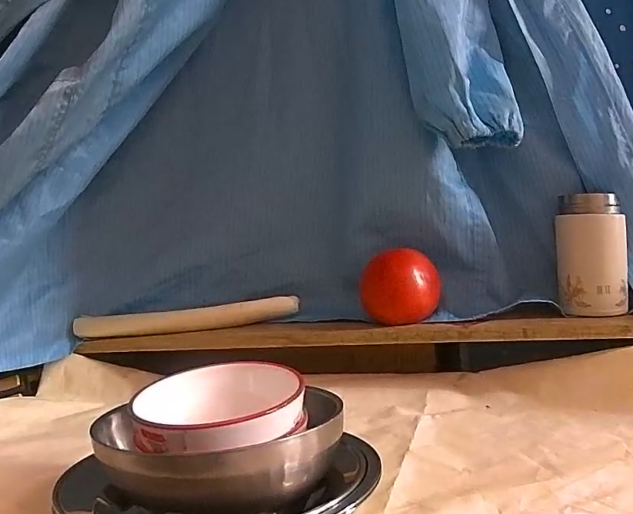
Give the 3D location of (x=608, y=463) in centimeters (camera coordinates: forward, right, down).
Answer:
(27.8, 16.7, 11.3)

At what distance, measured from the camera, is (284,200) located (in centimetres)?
56.7

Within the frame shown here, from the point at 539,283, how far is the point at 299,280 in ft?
0.761

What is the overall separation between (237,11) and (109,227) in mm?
264

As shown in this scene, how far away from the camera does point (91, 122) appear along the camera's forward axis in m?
0.459

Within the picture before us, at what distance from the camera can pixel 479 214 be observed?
1.666 ft

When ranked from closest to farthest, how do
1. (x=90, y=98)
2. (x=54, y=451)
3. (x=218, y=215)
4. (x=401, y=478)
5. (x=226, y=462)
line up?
(x=226, y=462) < (x=401, y=478) < (x=54, y=451) < (x=90, y=98) < (x=218, y=215)

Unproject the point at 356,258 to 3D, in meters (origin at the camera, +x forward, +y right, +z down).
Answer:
(0.539, 0.038, 0.001)

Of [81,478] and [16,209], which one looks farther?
[16,209]

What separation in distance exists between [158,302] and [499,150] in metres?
0.371

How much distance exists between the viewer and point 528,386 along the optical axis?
436mm

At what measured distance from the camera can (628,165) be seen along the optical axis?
0.461 m

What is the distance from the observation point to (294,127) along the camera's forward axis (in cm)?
56.6

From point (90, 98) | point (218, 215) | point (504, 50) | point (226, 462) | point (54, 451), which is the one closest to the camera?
point (226, 462)

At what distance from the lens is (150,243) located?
0.574 metres

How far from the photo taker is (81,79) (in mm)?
407

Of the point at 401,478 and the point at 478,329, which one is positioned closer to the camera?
the point at 401,478

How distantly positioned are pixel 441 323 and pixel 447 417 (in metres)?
0.087

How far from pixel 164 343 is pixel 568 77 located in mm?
454

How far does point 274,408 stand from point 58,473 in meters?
0.190

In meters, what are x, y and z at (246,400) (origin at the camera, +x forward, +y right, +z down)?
(0.269, -0.035, 0.069)

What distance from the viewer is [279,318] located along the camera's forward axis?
1.804 feet

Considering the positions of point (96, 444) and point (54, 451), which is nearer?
point (96, 444)
